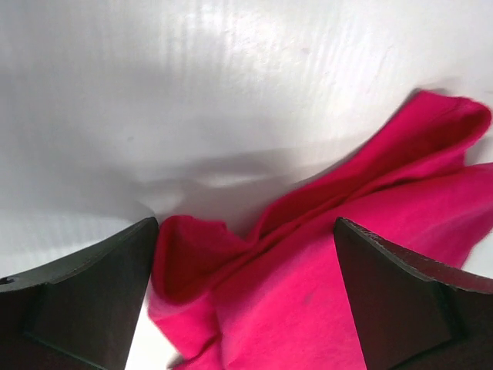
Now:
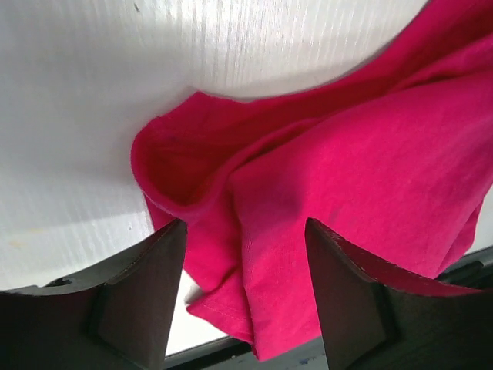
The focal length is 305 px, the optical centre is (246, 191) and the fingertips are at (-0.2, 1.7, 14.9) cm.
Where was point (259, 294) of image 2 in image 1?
[236, 368]
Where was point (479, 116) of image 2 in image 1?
[440, 217]
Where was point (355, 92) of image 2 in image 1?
[328, 189]
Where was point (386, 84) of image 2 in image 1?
[355, 186]
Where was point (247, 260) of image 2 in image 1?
[226, 338]
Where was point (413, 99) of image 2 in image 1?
[378, 201]
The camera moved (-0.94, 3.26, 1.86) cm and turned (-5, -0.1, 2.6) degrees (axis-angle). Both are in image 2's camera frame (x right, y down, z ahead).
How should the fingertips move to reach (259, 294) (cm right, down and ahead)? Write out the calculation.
Same point in image 1: (236, 368)
Lens distortion: small
Without the rotation = (236, 368) rotated by (5, 0.1, -2.6) degrees = (244, 334)
Disparity in y = 334 - 294 = 40 px
Pixels from centre = 334 - 191 = 143 px
Depth = (focal length · move down - pixels from centre · move ahead) / disparity = (305 · 3.26 - 143 · 1.86) / 40 = (994.3 - 265.98) / 40 = 728.32 / 40 = 18.2 cm
Right of the camera = (x - centre x) · depth / focal length = (259 - 246) · 18.2 / 305 = 0.8 cm
Down from the camera = (y - centre y) · depth / focal length = (294 - 191) · 18.2 / 305 = 6.1 cm
From the fingertips = (right, down, depth) - fingertips = (0.8, 6.1, 18.2) - (-0.2, 1.7, 14.9) = (1.0, 4.4, 3.3) cm
Is that point where the fingertips would close? no
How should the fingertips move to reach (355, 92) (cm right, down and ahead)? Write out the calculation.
Same point in image 1: (328, 189)
Lens distortion: small
Without the rotation = (328, 189) rotated by (5, 0.1, -2.6) degrees = (328, 159)
Disparity in y = 159 - 92 = 67 px
Pixels from centre = 159 - 191 = -32 px
Depth = (focal length · move down - pixels from centre · move ahead) / disparity = (305 · 3.26 - (-32) · 1.86) / 67 = (994.3 - (-59.52)) / 67 = 1053.82 / 67 = 15.7 cm
Right of the camera = (x - centre x) · depth / focal length = (355 - 246) · 15.7 / 305 = 5.6 cm
Down from the camera = (y - centre y) · depth / focal length = (92 - 191) · 15.7 / 305 = -5.1 cm
From the fingertips = (right, down, depth) - fingertips = (5.6, -5.1, 15.7) - (-0.2, 1.7, 14.9) = (5.8, -6.8, 0.8) cm
Is that point where the fingertips would close? no
